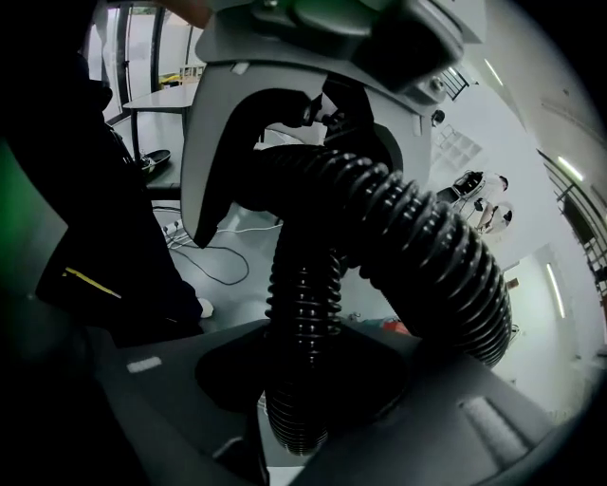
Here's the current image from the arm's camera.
Input: At what distance from the camera does the point at x=203, y=323 appear?
Output: The camera is 26.9 inches from the point at x=203, y=323.
Input: Q: distance between the point at x=217, y=249 and the point at x=204, y=316?
Output: It comes to 17.5 inches.
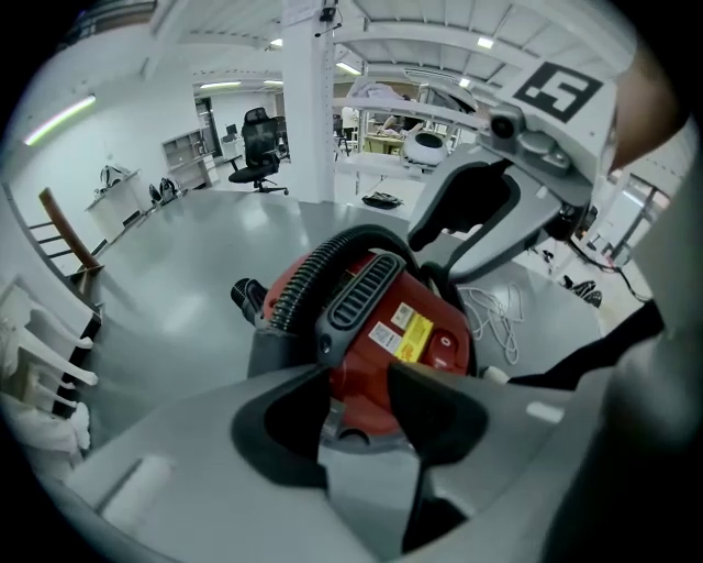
Input: At what distance from the camera does the hose at pixel x=319, y=275 appear?
Output: The camera is 5.8 inches from the hose at pixel x=319, y=275.
Input: Q: distance between the hose at pixel x=319, y=275 and the point at x=252, y=170?
Output: It comes to 90.1 inches.
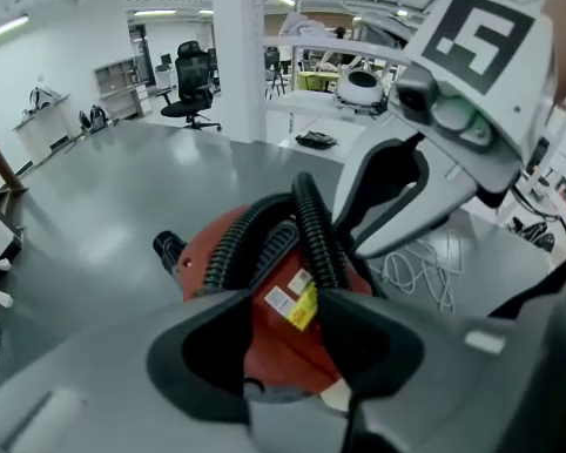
Input: At what distance from the camera does the vacuum at pixel x=197, y=245 appear?
Output: The camera is 9.1 inches from the vacuum at pixel x=197, y=245.
Input: Q: distance between the vacuum at pixel x=197, y=245 and the point at x=173, y=161?
Output: It comes to 48.7 inches.
